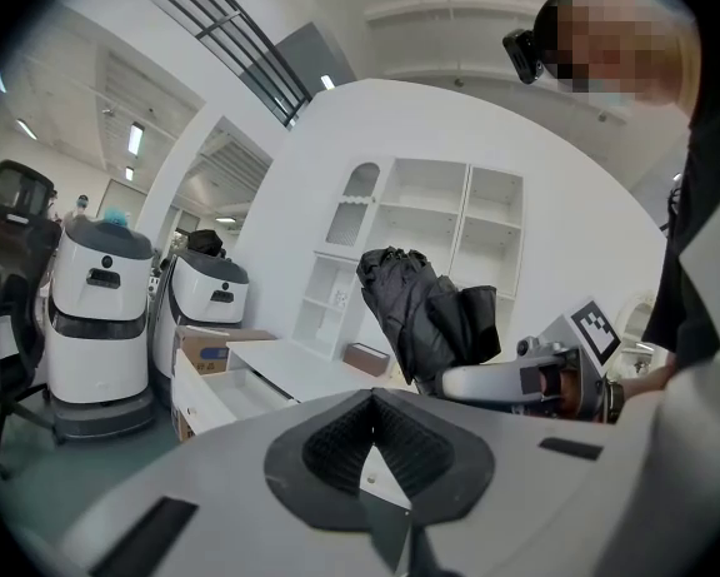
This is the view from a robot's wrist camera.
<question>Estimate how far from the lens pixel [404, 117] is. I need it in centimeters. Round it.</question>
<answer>Around 126 centimeters.</answer>
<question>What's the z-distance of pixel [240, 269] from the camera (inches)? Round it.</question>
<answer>I'd say 50 inches.</answer>
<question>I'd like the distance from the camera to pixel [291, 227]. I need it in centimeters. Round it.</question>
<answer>Looks like 148 centimeters.</answer>
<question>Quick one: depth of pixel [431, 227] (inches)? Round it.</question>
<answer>Close to 38 inches.</answer>
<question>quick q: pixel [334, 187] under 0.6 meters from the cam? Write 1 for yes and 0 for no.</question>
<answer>0</answer>
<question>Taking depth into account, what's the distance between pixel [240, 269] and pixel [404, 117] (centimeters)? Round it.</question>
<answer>Approximately 181 centimeters.</answer>
